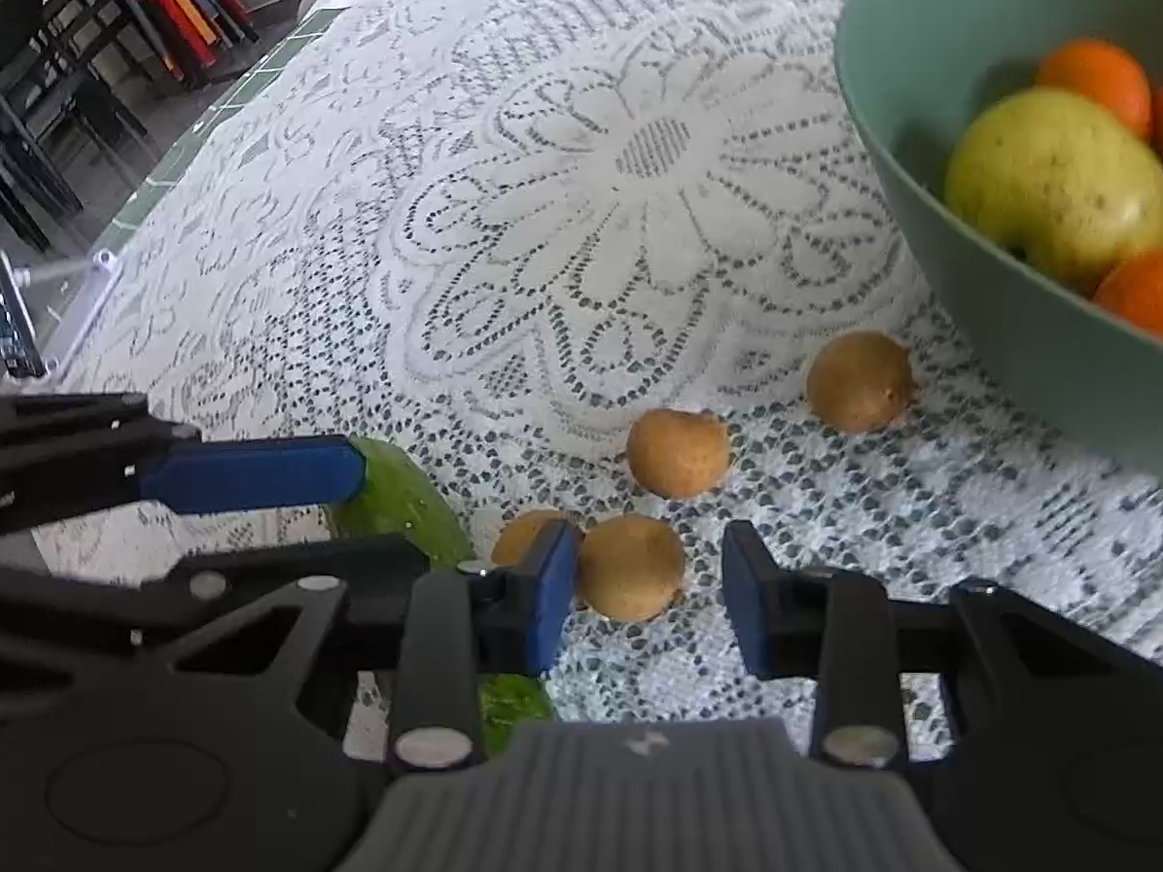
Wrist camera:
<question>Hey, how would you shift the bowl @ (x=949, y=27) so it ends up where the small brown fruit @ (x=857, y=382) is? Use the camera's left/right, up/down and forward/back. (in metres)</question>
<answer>left 0.040 metres / down 0.105 metres / back 0.017 metres</answer>
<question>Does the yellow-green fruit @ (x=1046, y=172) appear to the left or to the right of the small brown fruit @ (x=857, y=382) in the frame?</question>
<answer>right</answer>
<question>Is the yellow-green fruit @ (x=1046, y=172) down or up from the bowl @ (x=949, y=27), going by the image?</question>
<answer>down</answer>
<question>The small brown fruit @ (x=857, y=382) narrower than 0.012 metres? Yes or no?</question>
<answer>no</answer>
